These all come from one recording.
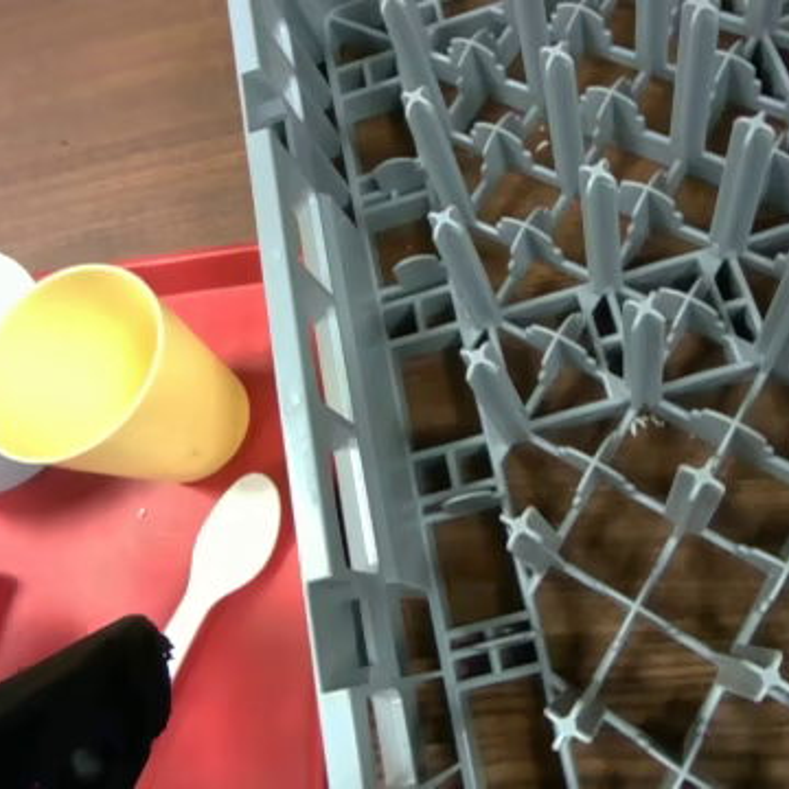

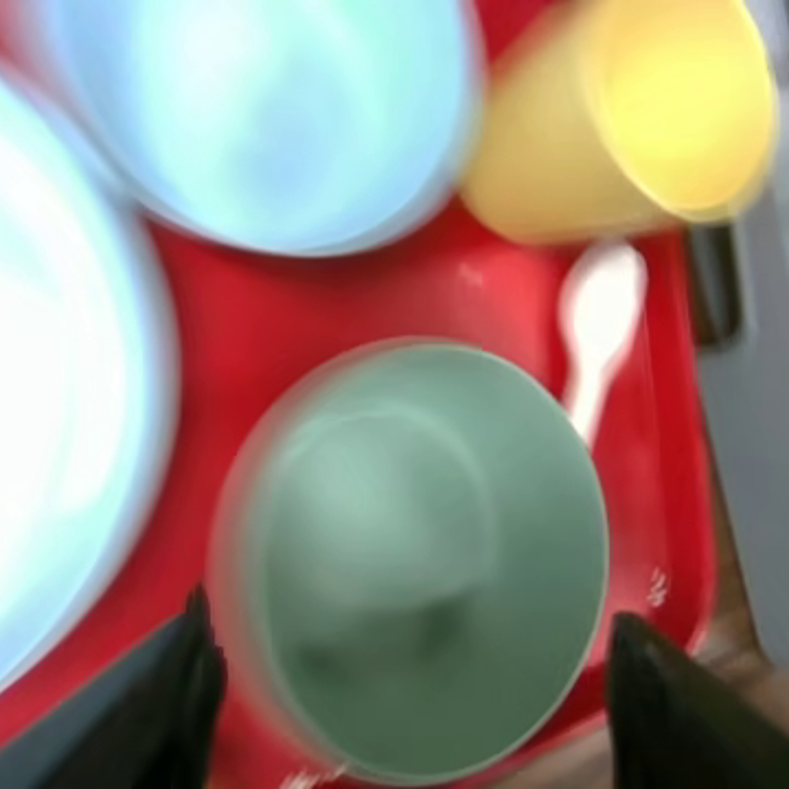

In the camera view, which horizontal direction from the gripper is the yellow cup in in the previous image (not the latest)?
left
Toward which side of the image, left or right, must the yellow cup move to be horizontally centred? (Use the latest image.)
left
